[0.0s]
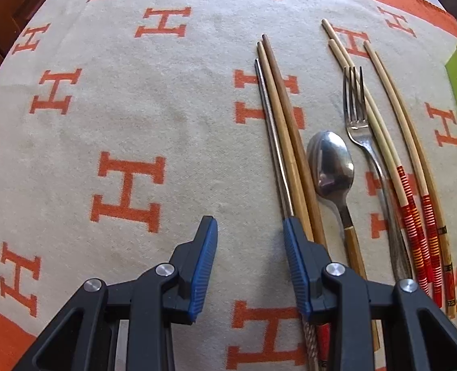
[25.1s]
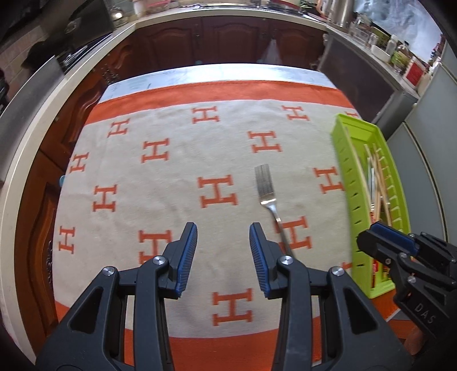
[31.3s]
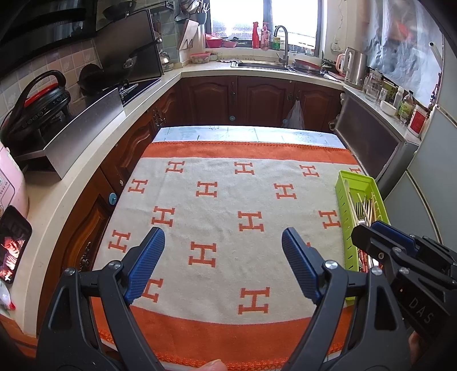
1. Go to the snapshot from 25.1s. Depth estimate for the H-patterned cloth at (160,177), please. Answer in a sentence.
The H-patterned cloth at (160,177) lies at roughly 9.5 inches from the camera.
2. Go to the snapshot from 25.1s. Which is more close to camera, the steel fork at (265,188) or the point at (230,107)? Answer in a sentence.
Between the point at (230,107) and the steel fork at (265,188), the nearer to the camera turns out to be the steel fork at (265,188).
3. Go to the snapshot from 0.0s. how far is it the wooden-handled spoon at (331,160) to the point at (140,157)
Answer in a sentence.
Measured point to point, the wooden-handled spoon at (331,160) and the point at (140,157) are 4.6 inches apart.
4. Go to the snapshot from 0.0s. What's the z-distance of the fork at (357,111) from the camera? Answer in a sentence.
The camera sees the fork at (357,111) at a depth of 6.1 inches.
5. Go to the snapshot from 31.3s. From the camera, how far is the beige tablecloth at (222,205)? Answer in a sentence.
The camera is separated from the beige tablecloth at (222,205) by 13.9 inches.
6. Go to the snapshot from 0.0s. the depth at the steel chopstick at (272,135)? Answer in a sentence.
As far as I can tell, the steel chopstick at (272,135) is 5.9 inches from the camera.
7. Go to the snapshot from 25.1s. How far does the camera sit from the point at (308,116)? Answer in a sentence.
Measured from the camera, the point at (308,116) is 12.0 inches away.
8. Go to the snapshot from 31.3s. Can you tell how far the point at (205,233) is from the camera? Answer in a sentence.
The depth of the point at (205,233) is 12.2 inches.
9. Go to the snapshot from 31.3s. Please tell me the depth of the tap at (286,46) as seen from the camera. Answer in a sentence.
The distance from the camera to the tap at (286,46) comes out to 41.3 inches.
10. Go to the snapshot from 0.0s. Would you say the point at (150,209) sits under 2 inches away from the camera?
No
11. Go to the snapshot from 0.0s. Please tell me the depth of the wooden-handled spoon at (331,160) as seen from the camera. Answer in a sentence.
Measured from the camera, the wooden-handled spoon at (331,160) is 5.4 inches away.
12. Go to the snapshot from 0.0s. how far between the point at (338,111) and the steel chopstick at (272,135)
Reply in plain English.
Straight-line distance, the point at (338,111) to the steel chopstick at (272,135): 2.2 inches.
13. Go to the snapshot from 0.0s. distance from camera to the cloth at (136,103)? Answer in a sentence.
As far as I can tell, the cloth at (136,103) is 6.1 inches from the camera.
